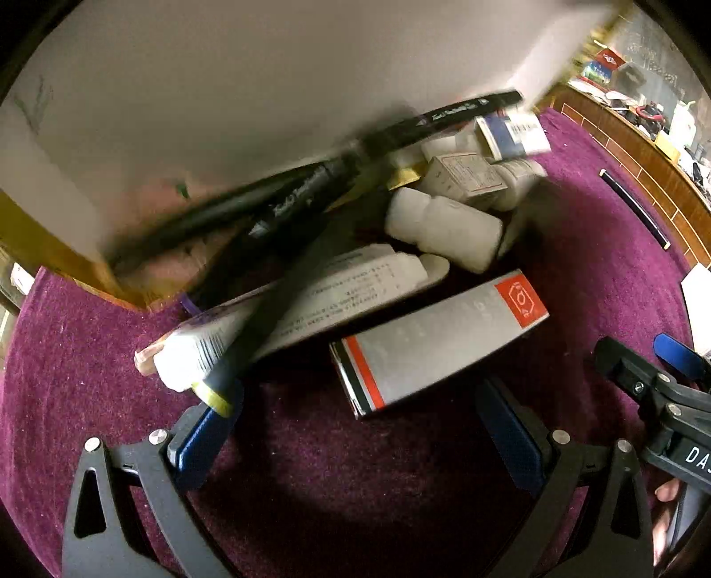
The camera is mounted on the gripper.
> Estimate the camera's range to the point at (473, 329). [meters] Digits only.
0.095
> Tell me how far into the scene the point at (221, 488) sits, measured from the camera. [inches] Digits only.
3.4
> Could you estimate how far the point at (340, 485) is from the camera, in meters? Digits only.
0.090
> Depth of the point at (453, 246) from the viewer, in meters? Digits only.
0.119
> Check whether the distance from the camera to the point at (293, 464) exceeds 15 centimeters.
No
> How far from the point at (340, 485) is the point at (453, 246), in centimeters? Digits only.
11.4
